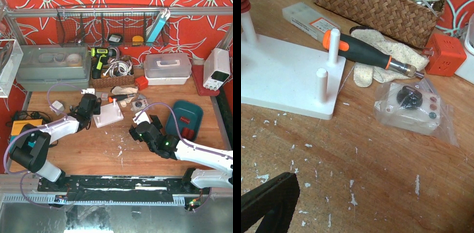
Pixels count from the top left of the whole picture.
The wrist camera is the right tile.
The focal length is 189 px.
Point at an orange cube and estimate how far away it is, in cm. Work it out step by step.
Location: (445, 54)
Edge pixels: (439, 75), (448, 35)
Span in pixels = √((448 − 439)² + (75 − 35)²) = 41 px
True span ≈ 8.0 cm
Distance from the camera = focal length × true span ÷ span in pixels = 189 × 8.0 ÷ 41 = 36.9 cm
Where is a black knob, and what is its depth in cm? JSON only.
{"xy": [411, 107], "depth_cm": 26.8}
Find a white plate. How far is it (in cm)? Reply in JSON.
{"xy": [280, 78], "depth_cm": 26.5}
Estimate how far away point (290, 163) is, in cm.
22.5
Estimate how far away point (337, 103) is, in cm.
28.9
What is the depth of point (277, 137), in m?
0.24
